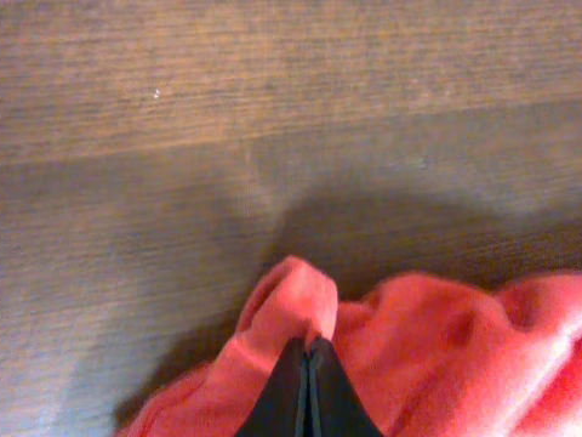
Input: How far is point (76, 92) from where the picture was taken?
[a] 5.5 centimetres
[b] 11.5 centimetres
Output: b
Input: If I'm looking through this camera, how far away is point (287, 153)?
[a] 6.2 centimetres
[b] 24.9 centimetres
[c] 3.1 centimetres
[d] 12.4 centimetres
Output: d
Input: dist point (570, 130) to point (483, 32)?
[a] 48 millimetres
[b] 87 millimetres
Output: a
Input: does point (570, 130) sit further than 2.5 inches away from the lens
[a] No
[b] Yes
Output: b
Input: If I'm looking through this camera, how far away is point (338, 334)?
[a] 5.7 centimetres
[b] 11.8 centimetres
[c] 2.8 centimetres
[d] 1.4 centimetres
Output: b
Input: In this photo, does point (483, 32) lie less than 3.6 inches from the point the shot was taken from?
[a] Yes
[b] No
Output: b
